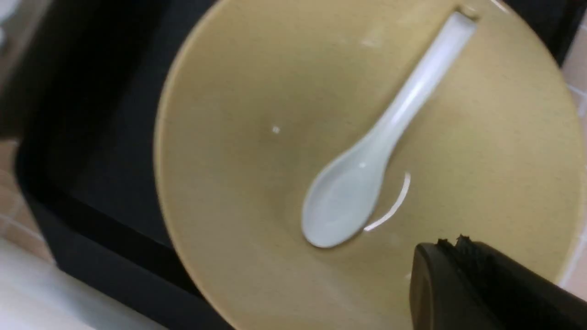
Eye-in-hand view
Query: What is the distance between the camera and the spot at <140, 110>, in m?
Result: About 0.301 m.
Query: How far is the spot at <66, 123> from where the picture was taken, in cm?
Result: About 29.8 cm.
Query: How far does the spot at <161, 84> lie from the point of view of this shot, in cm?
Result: About 30.3 cm.
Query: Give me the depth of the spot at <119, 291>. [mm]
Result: About 269 mm.
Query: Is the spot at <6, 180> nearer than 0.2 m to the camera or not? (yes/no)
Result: No.
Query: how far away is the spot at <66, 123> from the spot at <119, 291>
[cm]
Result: About 12.6 cm.
